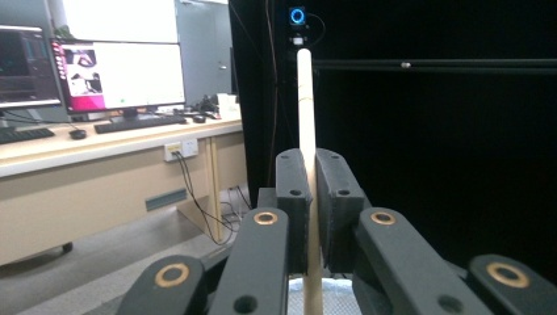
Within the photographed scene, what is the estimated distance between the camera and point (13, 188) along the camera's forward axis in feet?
3.427

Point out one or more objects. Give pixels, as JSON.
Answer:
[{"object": "chopstick", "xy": [305, 118]}]

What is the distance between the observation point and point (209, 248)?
164.2 cm

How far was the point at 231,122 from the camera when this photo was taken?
62.30 inches

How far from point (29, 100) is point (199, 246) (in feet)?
3.622

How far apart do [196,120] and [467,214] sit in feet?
4.278

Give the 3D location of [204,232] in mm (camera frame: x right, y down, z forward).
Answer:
(-471, 475, 1796)

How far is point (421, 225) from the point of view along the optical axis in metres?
1.039

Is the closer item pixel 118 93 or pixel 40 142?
pixel 40 142

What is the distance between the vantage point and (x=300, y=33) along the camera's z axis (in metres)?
1.253

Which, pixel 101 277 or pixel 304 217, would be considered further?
pixel 101 277

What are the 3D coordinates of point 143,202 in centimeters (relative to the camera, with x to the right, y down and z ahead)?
(-65.6, 21.9, 138.0)

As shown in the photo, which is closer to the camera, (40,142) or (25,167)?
(25,167)

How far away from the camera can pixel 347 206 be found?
80 millimetres

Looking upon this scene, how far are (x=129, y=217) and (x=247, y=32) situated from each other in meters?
1.006

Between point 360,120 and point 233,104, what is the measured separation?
1.009 meters

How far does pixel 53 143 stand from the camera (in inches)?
46.52

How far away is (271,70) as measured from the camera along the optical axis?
126.3 centimetres
